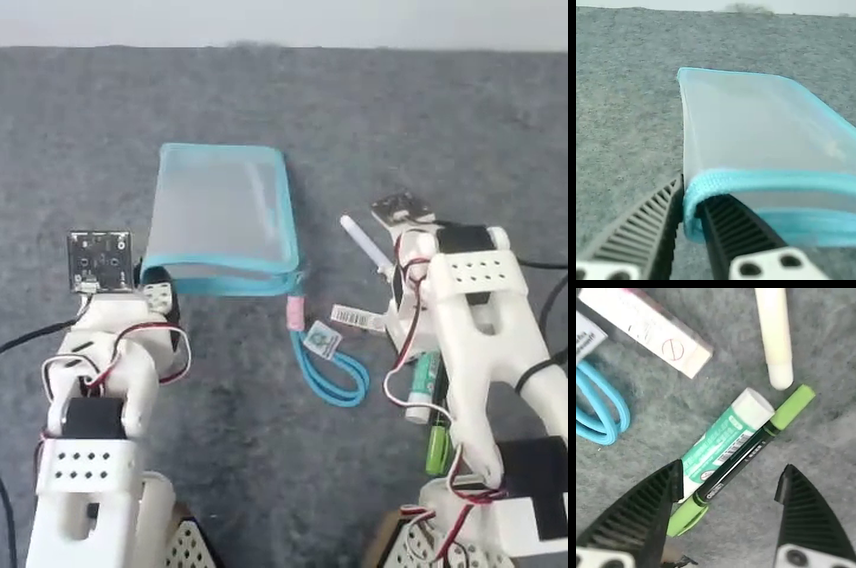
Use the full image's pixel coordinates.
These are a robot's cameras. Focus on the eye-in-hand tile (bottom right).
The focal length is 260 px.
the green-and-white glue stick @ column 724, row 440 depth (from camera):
13.9cm
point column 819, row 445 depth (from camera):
16.1cm
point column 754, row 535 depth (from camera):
20.3cm
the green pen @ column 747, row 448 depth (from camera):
15.1cm
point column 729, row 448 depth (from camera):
14.1cm
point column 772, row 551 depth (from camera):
21.3cm
